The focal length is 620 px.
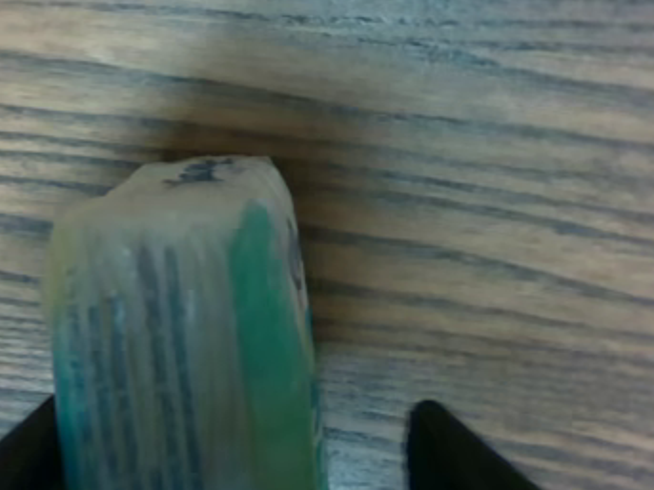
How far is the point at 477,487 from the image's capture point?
0.232 feet

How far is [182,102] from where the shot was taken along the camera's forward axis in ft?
0.357

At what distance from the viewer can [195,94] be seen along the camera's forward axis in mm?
109

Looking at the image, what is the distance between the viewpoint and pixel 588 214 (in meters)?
0.118

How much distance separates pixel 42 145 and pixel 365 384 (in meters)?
0.076

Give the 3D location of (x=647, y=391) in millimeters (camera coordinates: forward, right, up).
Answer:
(126, 60, -28)

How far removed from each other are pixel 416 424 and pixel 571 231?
4.9 cm

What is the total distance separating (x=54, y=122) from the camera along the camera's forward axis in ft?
0.353

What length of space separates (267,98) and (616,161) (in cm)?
6.4

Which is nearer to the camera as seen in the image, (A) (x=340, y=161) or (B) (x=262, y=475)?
(B) (x=262, y=475)

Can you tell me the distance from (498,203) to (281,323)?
59 mm

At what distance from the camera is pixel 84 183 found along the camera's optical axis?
0.110m

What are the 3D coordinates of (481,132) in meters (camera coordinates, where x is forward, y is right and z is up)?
(0.114, 0.028, 0.020)

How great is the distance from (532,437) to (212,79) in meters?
0.091

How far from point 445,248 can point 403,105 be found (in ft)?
0.090

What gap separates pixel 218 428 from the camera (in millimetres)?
71

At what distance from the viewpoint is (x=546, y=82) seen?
0.370 feet

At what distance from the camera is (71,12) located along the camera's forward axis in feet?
0.342

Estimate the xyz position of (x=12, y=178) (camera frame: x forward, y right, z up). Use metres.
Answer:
(0.109, -0.059, 0.012)

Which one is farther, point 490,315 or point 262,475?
point 490,315
